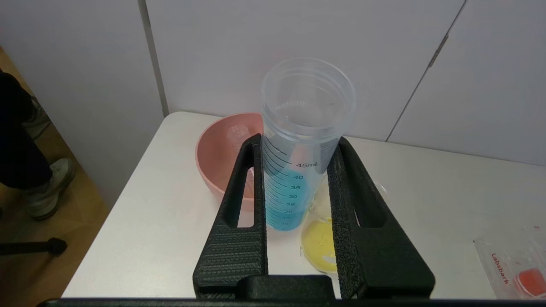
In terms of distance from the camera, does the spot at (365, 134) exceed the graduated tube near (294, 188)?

Yes.

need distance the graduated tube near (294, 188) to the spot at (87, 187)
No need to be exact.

About 1.38 meters, straight-line.

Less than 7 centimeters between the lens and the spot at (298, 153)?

No.

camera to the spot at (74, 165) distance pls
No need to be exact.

Looks like 1.26 meters.

